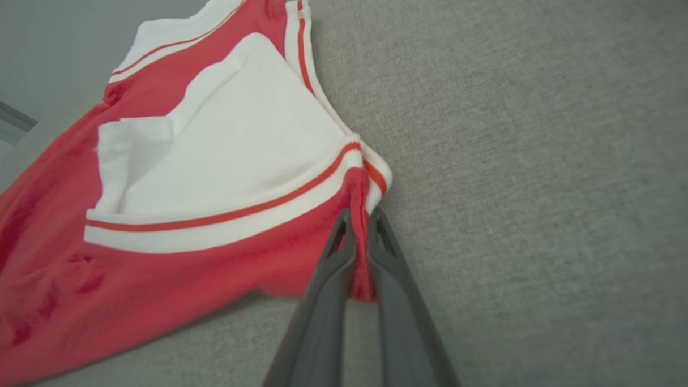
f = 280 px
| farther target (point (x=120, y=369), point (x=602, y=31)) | Point (x=120, y=369) |
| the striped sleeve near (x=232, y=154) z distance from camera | 6 in |
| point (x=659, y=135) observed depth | 3 in |
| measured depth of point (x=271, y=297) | 4 in |
